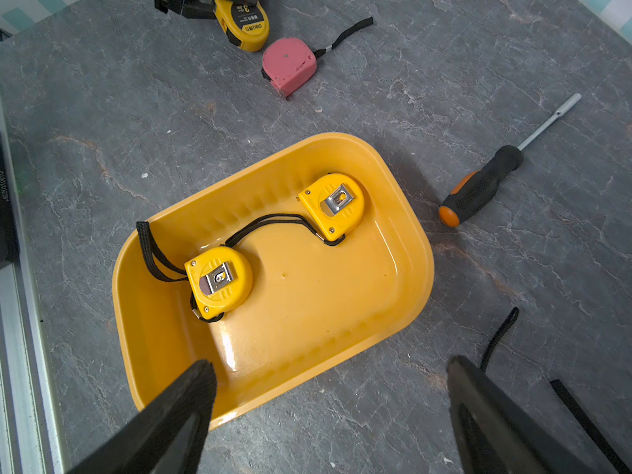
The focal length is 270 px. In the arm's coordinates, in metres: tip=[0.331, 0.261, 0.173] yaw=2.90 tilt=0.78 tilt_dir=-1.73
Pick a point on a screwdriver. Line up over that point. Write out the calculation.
Screwdriver: pixel (472, 194)
Spot straight below the gripper: (342, 347)
Offset right in the image: about 0.119 m
Offset up in the image: about 0.122 m
Image right, in the arm's axes = (cos(yaw), sin(yaw)) = (cos(2.90), sin(2.90)) = (-0.971, 0.239)
Image up, in the arm's axes = (-sin(yaw), cos(yaw)) = (-0.239, -0.971)
Move = offset right * image right + offset up * image up = 0.119 * (-0.971, 0.239) + 0.122 * (-0.239, -0.971) = (-0.145, -0.090) m
Goal = tip + move = (0.331, 0.261) + (-0.145, -0.090) = (0.186, 0.171) m
Length of the move = sqrt((-0.145)^2 + (-0.090)^2) = 0.171 m
Lined up before the move (within 0.02 m)? 0.171 >= 0.02, so no
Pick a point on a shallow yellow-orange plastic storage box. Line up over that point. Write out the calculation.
Shallow yellow-orange plastic storage box: pixel (332, 298)
Spot straight below the gripper: (342, 347)
Offset right in the image: about -0.010 m
Offset up in the image: about 0.038 m
Image right, in the arm's axes = (cos(yaw), sin(yaw)) = (cos(2.90), sin(2.90)) = (-0.971, 0.239)
Image up, in the arm's axes = (-sin(yaw), cos(yaw)) = (-0.239, -0.971)
Move = offset right * image right + offset up * image up = -0.010 * (-0.971, 0.239) + 0.038 * (-0.239, -0.971) = (0.001, -0.039) m
Goal = tip + move = (0.331, 0.261) + (0.001, -0.039) = (0.332, 0.222) m
Length of the move = sqrt(0.001^2 + (-0.039)^2) = 0.039 m
Lined up before the move (within 0.02 m)? 0.039 >= 0.02, so no
